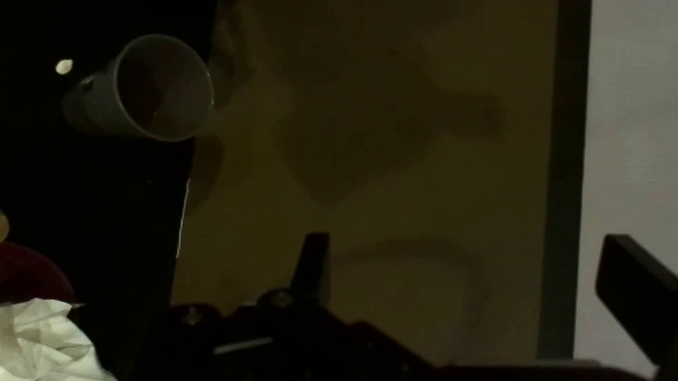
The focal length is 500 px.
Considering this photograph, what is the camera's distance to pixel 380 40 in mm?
483

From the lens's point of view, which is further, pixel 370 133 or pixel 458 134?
pixel 370 133

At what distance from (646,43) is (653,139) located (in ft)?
0.213

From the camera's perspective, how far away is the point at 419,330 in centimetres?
40.6

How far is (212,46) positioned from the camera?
70.4 centimetres

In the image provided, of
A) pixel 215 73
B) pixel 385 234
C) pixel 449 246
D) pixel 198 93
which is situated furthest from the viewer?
pixel 215 73

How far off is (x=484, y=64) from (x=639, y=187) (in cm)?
15.3

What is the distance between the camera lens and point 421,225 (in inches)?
16.48

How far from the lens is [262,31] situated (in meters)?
0.621

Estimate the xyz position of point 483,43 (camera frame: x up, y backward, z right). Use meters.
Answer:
(0.120, -0.402, 0.117)

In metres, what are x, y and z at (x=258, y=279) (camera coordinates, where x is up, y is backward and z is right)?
(-0.099, -0.562, -0.089)

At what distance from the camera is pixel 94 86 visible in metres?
0.483

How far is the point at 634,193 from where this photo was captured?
31.2 cm

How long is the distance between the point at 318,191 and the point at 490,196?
19.5cm

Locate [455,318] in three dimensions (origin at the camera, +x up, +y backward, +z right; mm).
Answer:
(-100, -384, 91)

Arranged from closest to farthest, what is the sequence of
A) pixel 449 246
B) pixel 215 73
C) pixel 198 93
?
pixel 449 246
pixel 198 93
pixel 215 73

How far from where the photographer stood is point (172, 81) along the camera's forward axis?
0.533 meters

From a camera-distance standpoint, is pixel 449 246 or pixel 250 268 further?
pixel 250 268

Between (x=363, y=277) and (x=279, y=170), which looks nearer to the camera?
(x=363, y=277)

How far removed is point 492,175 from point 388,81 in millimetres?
145

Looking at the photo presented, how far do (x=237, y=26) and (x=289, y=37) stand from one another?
118 mm

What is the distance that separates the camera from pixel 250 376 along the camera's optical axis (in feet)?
0.378

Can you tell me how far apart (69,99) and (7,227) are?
0.168 metres
